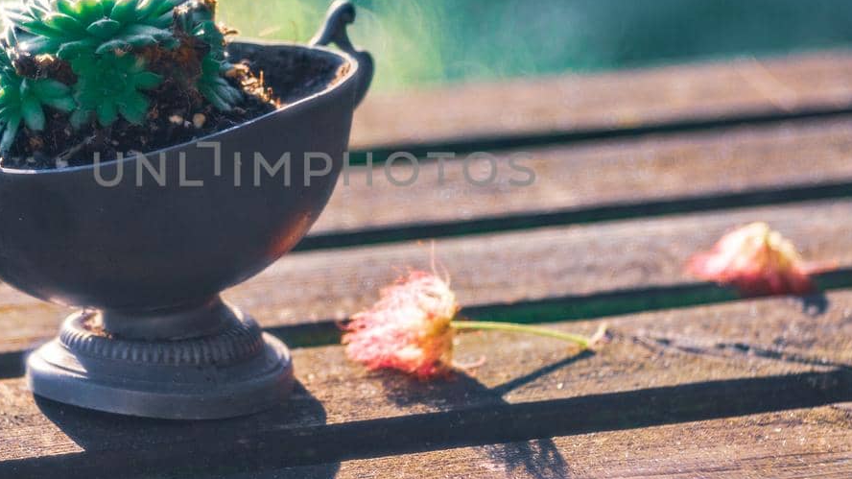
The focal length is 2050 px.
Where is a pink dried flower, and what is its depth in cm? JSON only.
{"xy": [423, 327], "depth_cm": 69.1}
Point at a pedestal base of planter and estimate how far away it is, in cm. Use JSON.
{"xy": [164, 364], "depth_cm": 66.2}
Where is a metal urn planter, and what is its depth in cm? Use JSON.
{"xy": [154, 236], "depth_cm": 62.6}
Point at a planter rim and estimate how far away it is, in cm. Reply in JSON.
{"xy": [72, 169], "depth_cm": 61.0}
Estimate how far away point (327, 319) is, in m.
0.74
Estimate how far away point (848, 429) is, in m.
0.66
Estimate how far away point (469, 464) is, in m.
0.64
